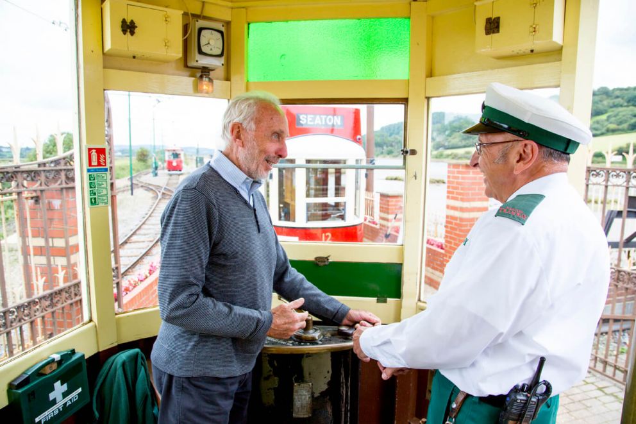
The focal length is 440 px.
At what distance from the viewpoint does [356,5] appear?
288cm

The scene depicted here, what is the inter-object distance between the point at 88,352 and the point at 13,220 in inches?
32.7

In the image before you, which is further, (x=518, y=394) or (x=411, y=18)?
(x=411, y=18)

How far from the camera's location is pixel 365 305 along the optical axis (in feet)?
10.0

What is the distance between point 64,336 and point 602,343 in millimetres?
4546

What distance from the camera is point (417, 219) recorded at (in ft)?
9.77

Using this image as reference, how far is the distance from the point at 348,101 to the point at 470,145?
0.89 m

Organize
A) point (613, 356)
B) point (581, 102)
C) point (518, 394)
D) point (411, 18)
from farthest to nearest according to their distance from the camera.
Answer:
point (613, 356)
point (411, 18)
point (581, 102)
point (518, 394)

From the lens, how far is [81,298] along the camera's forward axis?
259 centimetres

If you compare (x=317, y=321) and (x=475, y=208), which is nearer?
(x=317, y=321)

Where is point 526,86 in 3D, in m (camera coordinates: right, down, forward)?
(1.18, -0.72, 2.52)

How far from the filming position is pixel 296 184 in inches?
139

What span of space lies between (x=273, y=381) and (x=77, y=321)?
1345mm

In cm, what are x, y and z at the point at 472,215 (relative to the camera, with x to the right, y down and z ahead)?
(111, 3, 318)

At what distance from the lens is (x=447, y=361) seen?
51.0 inches

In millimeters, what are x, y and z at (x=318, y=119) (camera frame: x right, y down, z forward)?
(3, -744, 3561)

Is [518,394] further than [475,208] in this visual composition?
No

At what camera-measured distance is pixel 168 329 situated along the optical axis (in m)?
1.70

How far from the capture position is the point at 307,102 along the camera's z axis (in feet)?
9.82

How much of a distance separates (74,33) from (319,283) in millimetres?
2113

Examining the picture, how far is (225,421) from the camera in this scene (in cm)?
171

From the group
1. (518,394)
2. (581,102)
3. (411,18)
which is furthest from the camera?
(411,18)

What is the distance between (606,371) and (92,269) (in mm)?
4116
